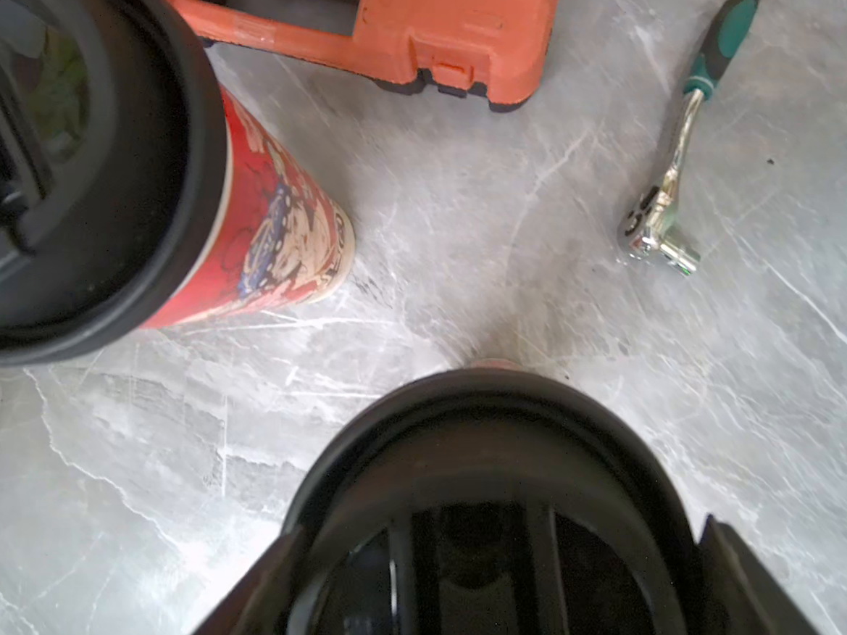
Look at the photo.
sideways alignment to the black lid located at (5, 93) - Left by 90 millimeters.
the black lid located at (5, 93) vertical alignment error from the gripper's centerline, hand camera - Up by 77 millimeters.
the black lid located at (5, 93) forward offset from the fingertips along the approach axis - 34 millimeters.
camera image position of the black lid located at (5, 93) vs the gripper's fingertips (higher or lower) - Higher.
